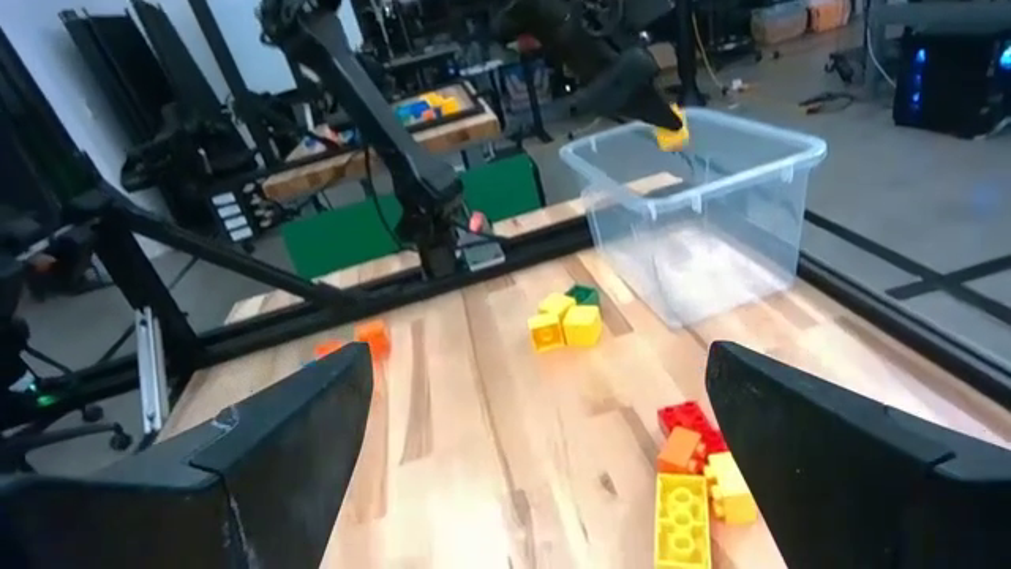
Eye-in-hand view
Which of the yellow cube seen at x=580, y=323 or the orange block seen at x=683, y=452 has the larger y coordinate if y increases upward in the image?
the yellow cube

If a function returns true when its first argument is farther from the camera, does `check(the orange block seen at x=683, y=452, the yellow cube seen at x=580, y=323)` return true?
no

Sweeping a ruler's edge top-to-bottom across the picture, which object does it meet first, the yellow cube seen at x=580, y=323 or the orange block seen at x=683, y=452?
the yellow cube

